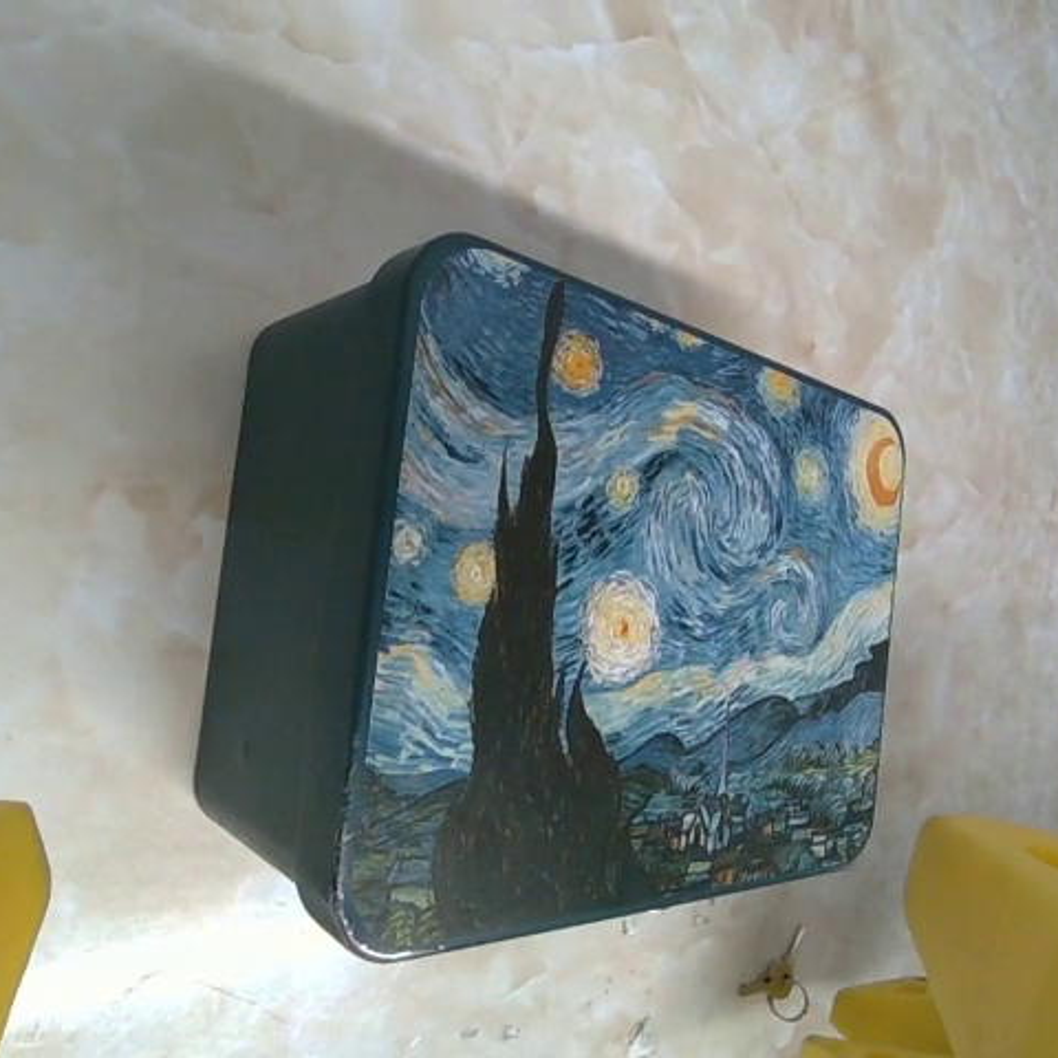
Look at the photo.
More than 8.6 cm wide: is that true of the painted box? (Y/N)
Y
